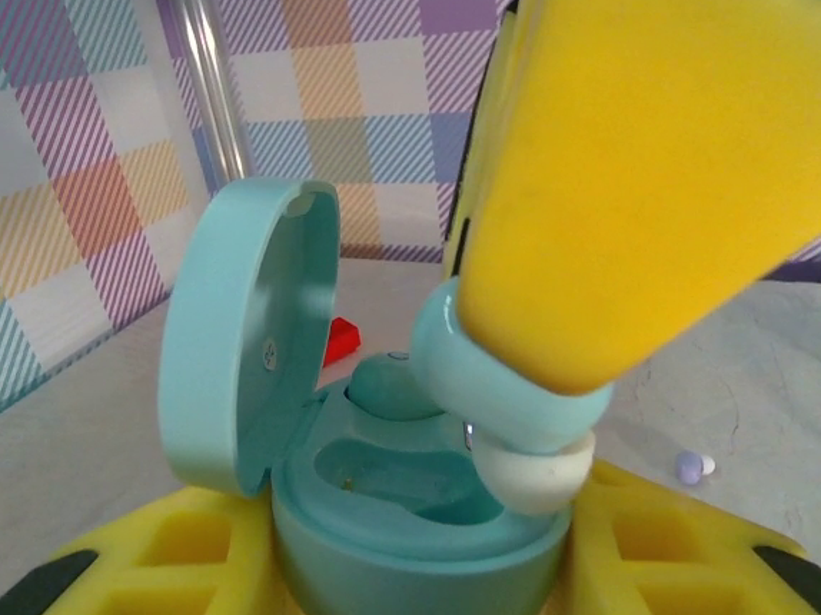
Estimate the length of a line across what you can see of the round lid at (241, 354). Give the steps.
True size ~ 3.5 cm
Opposite edges: (215, 487), (276, 180)
Size in pixels = sqrt((276 - 215)**2 + (487 - 180)**2) = 313 px
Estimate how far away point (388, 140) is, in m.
0.718
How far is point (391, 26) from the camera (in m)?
0.653
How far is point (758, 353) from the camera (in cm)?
45.5
